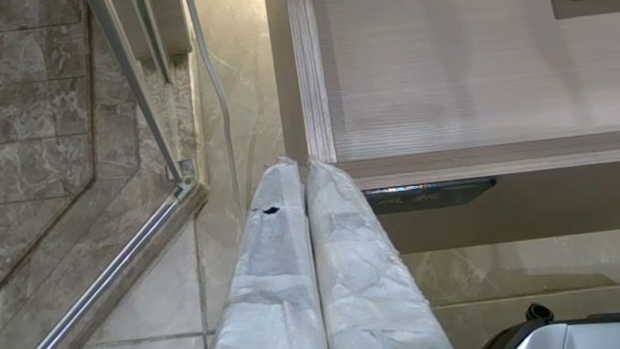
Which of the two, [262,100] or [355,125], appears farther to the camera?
[262,100]

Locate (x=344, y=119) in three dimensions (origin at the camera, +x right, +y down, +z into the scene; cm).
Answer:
(2.8, -4.5, 50.8)

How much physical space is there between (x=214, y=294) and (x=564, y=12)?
18.15 inches

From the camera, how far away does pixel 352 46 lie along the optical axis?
20.77 inches

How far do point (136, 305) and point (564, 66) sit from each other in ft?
1.67

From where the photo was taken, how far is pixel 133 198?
2.294 ft

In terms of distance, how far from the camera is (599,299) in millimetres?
740

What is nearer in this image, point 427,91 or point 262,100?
point 427,91

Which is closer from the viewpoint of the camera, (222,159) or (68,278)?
(68,278)

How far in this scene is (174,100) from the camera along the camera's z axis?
0.73 meters

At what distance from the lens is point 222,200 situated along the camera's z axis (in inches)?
28.92

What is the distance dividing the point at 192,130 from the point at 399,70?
1.007 feet

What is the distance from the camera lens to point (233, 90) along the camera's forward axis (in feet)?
2.57

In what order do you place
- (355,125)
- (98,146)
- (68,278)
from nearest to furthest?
(355,125) → (68,278) → (98,146)

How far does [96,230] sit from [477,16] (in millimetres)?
470

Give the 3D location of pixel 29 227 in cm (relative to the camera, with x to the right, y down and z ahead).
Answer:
(-33.7, 6.4, 68.4)

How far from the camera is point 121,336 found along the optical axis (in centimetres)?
66.9

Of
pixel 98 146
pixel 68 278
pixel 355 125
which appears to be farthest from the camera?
pixel 98 146

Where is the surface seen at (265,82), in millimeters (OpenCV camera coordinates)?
(-61, -118, 788)

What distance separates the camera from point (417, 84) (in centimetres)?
52.1

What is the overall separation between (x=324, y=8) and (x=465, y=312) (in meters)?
0.40

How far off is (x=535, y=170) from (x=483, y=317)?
0.47 m

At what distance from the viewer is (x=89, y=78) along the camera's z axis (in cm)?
76.1
